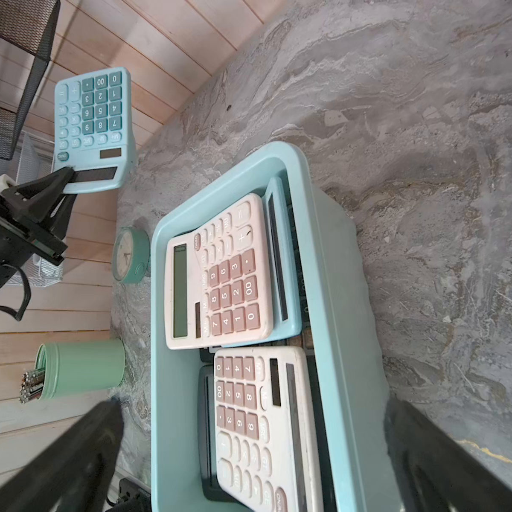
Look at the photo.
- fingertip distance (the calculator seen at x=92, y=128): 38.6 centimetres
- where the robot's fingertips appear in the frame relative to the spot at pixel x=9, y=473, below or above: above
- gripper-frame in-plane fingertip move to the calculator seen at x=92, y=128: left 20.7 centimetres / up 5.7 centimetres
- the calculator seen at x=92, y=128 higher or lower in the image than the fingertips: higher
